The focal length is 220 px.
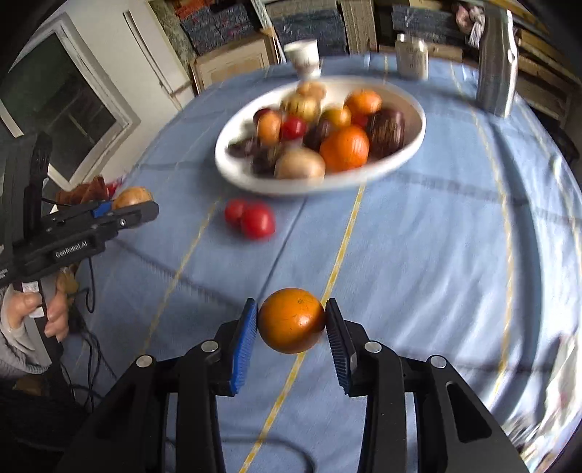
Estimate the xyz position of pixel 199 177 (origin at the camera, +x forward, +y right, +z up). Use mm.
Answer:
(294, -135, 103)

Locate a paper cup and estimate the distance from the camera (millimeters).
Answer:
(304, 60), 344 millimeters

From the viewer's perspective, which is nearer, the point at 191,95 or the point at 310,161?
the point at 310,161

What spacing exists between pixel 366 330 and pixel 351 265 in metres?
0.05

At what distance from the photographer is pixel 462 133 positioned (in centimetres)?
20.2

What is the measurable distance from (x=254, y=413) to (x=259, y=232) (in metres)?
0.15

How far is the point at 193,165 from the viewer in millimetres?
316

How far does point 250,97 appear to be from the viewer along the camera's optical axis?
402 mm

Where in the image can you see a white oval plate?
(407, 153)

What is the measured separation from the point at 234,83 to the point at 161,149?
0.978 feet

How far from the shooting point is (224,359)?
0.07 metres

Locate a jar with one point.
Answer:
[411, 58]

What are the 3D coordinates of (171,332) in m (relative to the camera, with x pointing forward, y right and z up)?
(0.188, -0.121, -0.084)

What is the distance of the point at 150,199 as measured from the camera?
0.17 metres

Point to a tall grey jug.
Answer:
(497, 62)

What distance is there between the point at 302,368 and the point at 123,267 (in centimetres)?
28.7

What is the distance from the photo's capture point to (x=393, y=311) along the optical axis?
14.6cm

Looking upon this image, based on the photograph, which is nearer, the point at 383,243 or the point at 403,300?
the point at 403,300

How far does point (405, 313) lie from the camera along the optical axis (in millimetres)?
142

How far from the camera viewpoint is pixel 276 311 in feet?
0.36
